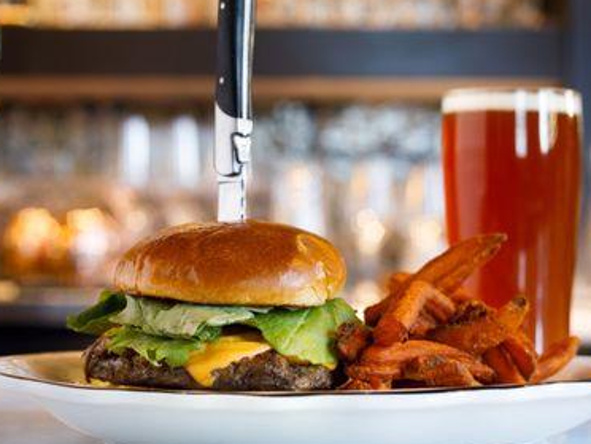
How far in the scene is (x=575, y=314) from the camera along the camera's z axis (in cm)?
243

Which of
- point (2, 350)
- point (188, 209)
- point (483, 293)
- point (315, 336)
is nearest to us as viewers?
point (315, 336)

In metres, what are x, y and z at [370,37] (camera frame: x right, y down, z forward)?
(0.16, -0.38, 3.04)

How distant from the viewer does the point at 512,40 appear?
3034mm

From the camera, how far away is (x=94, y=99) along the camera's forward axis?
3377 millimetres

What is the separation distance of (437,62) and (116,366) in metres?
2.33

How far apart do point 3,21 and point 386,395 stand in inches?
100

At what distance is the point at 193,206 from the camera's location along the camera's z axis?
10.9ft

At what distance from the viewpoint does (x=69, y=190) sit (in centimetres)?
333

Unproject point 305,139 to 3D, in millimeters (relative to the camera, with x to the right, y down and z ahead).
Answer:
(24, -191, 3391)

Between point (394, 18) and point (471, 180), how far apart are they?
2.20 meters

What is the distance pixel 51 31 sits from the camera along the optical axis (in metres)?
3.04

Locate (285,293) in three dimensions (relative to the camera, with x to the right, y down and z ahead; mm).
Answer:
(-5, 37, 753)

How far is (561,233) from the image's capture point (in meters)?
1.04

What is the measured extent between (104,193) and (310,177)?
0.49m

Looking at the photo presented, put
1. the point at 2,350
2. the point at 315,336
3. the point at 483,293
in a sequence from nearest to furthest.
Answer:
1. the point at 315,336
2. the point at 483,293
3. the point at 2,350

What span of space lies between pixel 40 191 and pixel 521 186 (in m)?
2.42

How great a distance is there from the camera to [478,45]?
3033 millimetres

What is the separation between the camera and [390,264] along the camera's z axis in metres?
3.22

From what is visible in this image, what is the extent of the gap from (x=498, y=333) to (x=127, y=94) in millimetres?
2599

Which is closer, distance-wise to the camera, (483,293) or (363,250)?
(483,293)

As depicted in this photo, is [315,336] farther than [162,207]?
No

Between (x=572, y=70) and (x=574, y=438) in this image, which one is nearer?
(x=574, y=438)
